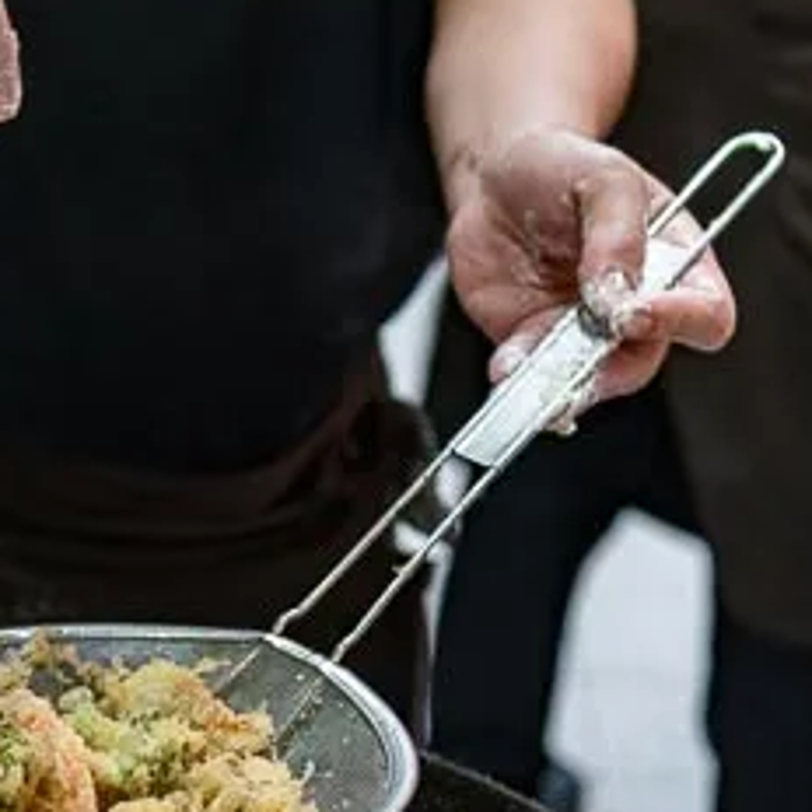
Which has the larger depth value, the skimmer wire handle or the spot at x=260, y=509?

The spot at x=260, y=509.

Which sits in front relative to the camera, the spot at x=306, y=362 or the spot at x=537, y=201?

The spot at x=537, y=201.

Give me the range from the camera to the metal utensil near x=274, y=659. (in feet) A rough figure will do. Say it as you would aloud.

Five feet.

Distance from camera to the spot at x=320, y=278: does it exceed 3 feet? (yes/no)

Yes.

